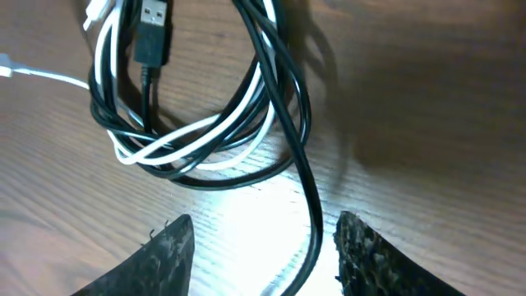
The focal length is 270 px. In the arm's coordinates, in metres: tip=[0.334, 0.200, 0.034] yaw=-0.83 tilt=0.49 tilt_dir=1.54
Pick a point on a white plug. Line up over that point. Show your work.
White plug: pixel (97, 15)
Where the gripper would land: (291, 207)
Offset right in the picture ≈ -0.118 m
Offset up in the picture ≈ 0.107 m
Picture right, in the arm's axes = (cos(yaw), sin(yaw)) = (cos(-0.83), sin(-0.83)) = (0.675, -0.738)
Picture up, in the arm's axes = (-sin(yaw), cos(yaw)) = (0.738, 0.675)
Move = offset right × picture right + offset up × picture up = -0.118 × (0.675, -0.738) + 0.107 × (0.738, 0.675) = (-0.001, 0.159) m
New position = tip + move = (0.334, 0.200) + (-0.001, 0.159) = (0.333, 0.359) m
Distance to move = √((-0.001)² + 0.159²) = 0.159 m
Lined up to begin with (within 0.02 m)? 0.159 ≥ 0.02, so no
